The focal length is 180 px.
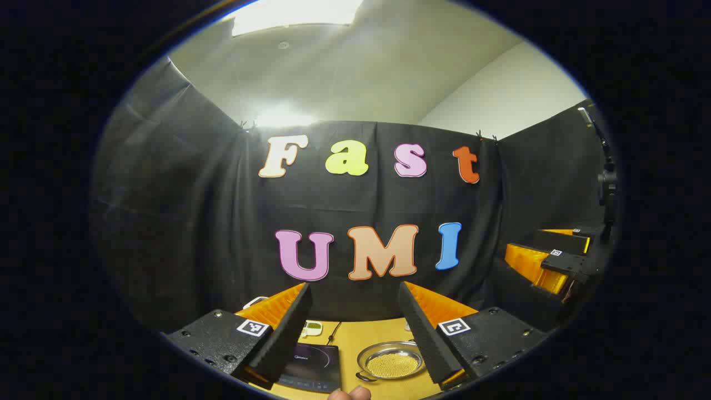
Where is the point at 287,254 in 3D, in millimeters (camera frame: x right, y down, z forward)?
(-343, 293, 812)

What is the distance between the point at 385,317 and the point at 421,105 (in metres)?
2.360

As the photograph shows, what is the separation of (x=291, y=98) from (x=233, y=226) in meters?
1.639

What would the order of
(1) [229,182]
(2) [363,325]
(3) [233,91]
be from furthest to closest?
(3) [233,91] → (1) [229,182] → (2) [363,325]

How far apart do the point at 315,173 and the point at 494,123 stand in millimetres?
1274

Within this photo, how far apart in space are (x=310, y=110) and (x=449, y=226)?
187.4 cm

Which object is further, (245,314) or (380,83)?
(380,83)

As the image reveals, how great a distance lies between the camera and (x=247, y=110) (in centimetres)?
144.1

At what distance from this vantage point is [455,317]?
0.070 m

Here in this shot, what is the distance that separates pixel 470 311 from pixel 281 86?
2.096 metres

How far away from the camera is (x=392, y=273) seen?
2.625 feet

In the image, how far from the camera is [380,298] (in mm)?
792

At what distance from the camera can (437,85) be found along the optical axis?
1336mm

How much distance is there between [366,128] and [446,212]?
0.697m

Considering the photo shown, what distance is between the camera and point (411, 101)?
1.702m

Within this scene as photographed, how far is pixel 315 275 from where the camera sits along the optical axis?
0.804 m

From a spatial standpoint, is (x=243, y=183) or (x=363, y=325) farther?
(x=243, y=183)

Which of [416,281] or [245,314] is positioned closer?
[245,314]

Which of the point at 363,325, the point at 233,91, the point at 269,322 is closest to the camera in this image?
the point at 269,322

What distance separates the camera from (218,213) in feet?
2.478

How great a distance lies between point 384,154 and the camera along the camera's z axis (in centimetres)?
90.1

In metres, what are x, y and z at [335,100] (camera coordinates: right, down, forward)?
(-0.229, -1.305, 1.671)

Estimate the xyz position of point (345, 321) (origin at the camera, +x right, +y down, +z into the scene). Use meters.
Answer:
(-0.058, 0.739, 0.775)
